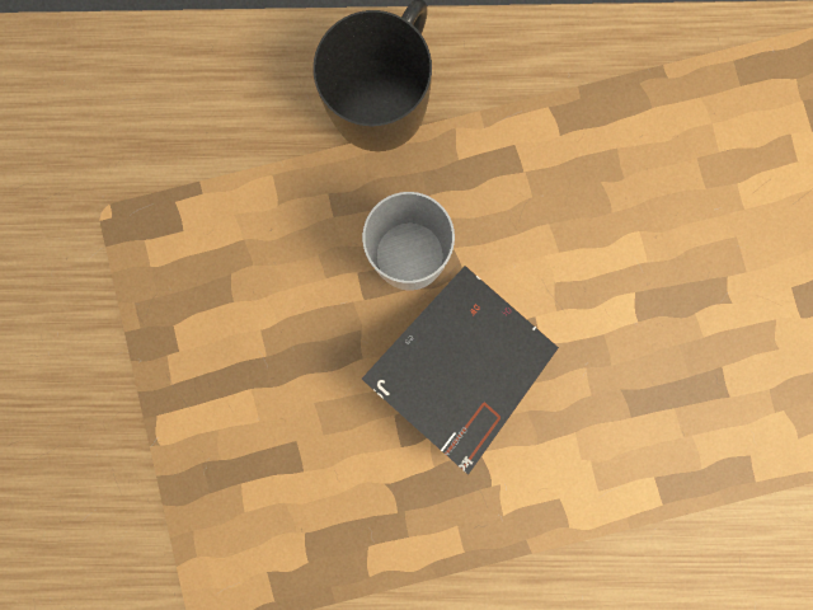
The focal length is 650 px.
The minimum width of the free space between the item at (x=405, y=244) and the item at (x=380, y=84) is 0.05 metres.
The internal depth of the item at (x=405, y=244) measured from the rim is 0.09 metres.
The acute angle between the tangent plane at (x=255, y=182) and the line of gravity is 90 degrees.
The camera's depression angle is 86 degrees.
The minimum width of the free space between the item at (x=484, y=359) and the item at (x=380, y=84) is 0.11 metres.
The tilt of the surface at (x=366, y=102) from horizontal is 0 degrees.
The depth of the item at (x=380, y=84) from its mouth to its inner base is 0.07 metres.
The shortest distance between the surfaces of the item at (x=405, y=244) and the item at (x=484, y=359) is 0.01 metres.
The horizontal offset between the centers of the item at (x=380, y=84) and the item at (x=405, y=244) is 0.12 metres.
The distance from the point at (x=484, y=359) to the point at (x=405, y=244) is 0.11 metres.
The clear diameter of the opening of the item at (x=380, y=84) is 0.08 metres.
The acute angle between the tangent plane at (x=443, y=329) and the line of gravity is 61 degrees.
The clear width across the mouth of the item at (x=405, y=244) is 0.06 metres.
